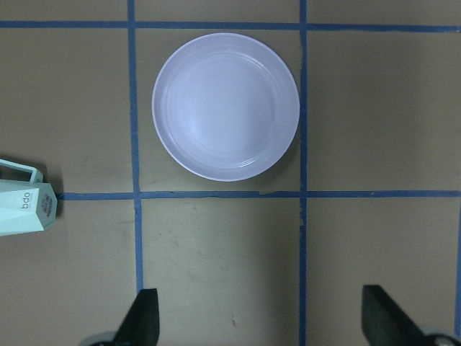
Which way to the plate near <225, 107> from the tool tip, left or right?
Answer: Left
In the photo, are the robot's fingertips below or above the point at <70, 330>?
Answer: Above
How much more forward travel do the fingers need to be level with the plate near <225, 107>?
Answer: 33 cm
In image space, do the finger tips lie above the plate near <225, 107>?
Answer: No
